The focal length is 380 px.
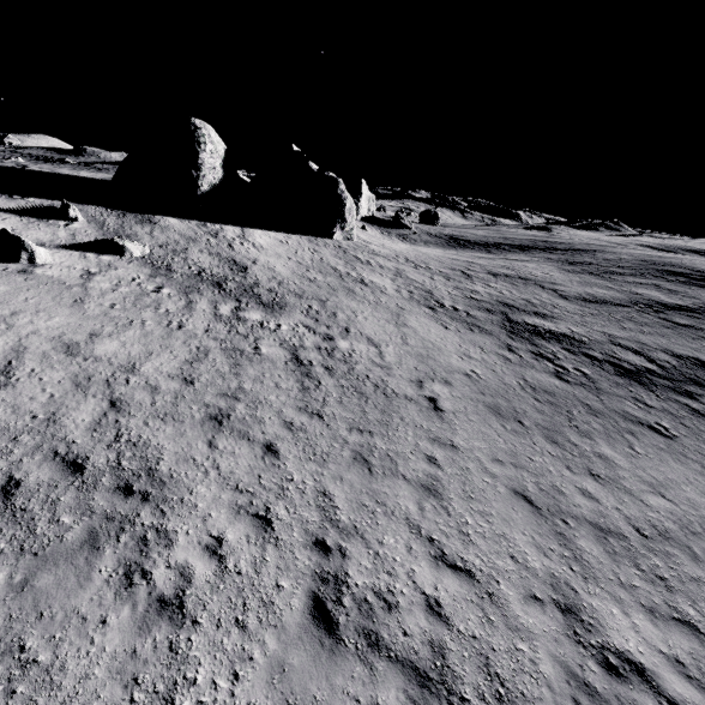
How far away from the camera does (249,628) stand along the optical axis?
19.6ft

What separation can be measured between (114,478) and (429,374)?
36.1 ft

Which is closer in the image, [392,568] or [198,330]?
[392,568]

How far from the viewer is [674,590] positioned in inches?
298

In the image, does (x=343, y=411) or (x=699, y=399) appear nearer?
(x=343, y=411)

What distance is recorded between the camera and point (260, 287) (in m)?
21.5

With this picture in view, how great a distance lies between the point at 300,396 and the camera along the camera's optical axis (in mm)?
12421

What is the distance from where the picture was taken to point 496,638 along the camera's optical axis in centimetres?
634

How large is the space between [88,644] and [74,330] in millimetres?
10748

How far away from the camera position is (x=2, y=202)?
21.9 meters

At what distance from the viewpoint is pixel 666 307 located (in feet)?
97.7

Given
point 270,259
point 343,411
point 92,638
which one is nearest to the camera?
point 92,638

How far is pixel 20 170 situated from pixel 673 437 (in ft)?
142

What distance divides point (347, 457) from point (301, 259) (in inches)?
819

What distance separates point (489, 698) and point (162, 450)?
792cm

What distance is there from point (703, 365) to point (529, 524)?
18.3 metres

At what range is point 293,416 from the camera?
11341 mm

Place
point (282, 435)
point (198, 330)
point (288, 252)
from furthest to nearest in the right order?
1. point (288, 252)
2. point (198, 330)
3. point (282, 435)

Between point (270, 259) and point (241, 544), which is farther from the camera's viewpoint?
point (270, 259)

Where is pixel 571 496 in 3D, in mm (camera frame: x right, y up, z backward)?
(5707, -3755, -9781)

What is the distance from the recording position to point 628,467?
11.3 meters

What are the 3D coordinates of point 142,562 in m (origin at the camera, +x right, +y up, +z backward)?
(-3.57, -3.58, -6.63)

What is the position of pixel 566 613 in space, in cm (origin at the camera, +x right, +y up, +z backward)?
(393, -478, -688)
